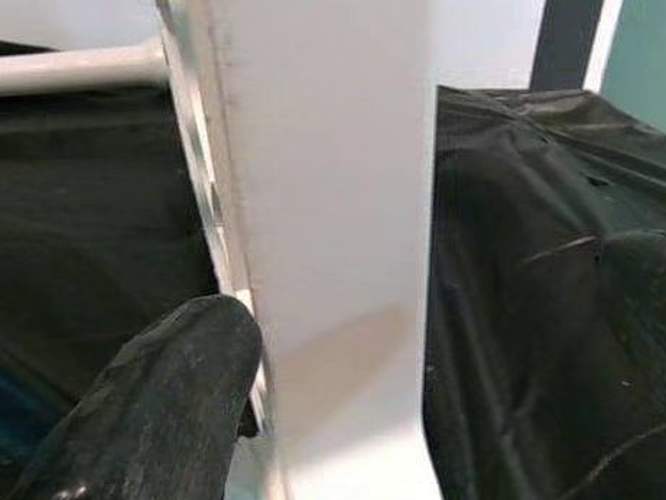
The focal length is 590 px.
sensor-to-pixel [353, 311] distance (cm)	11.1
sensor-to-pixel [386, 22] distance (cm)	8.4
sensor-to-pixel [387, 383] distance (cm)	12.5
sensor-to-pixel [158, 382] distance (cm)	7.1
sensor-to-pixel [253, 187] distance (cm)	9.5
